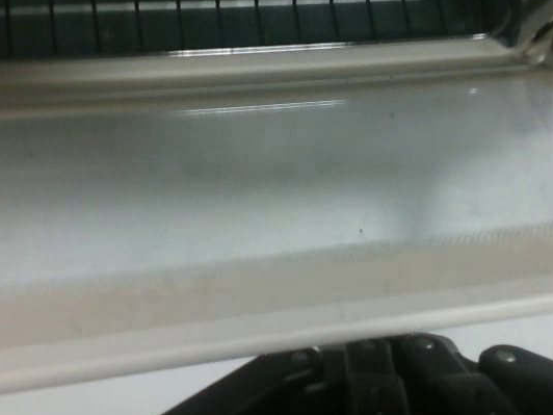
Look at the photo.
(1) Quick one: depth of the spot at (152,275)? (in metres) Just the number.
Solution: 0.364
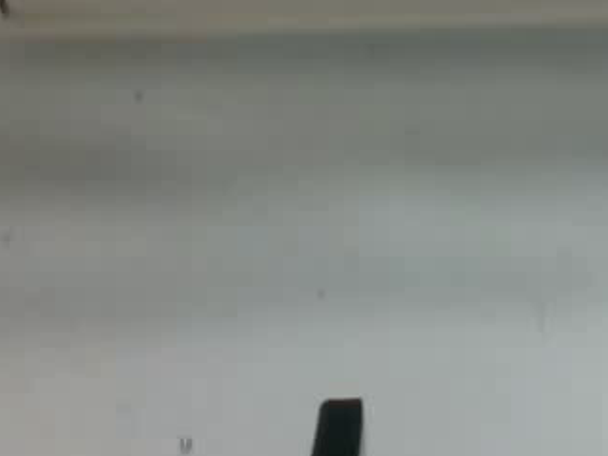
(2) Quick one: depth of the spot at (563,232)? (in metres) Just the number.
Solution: 0.504
